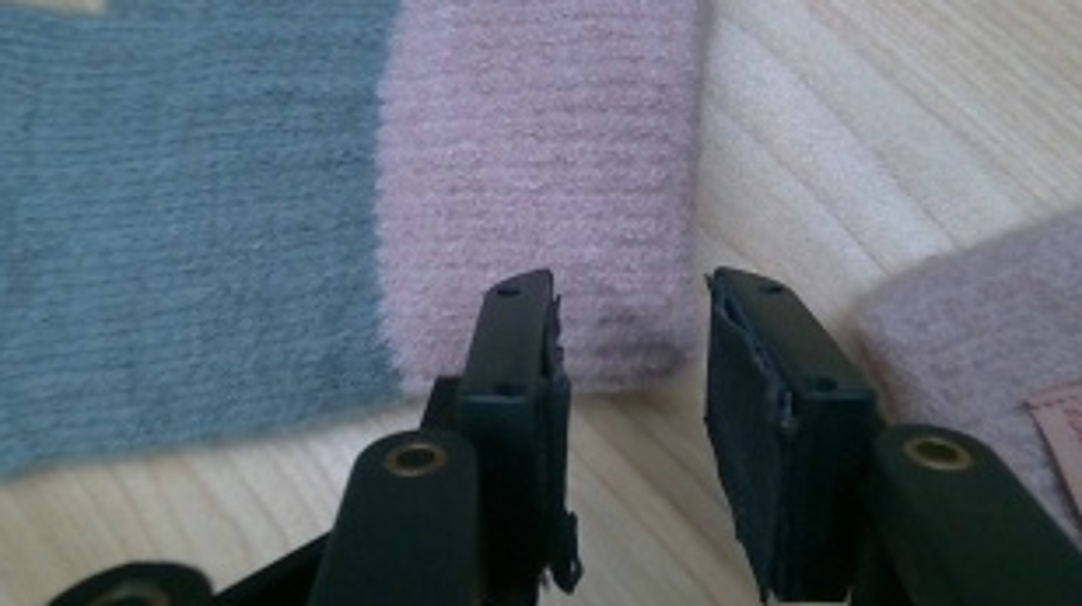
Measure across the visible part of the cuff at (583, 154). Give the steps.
Physical size ≈ 5.4 cm
Opposite edges: (380, 143), (695, 161)
Size in the image = √((695 - 380)² + (161 - 143)²) = 316 px
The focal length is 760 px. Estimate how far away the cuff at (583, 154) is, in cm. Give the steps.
Depth = focal length · physical size / size in the image = 760 · 5.4 / 316 = 13.0 cm
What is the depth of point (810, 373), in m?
0.07
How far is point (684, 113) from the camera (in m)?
0.13
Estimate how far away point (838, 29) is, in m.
0.14
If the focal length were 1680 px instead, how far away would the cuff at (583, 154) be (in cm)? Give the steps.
Depth = focal length · physical size / size in the image = 1680 · 5.4 / 316 = 28.7 cm
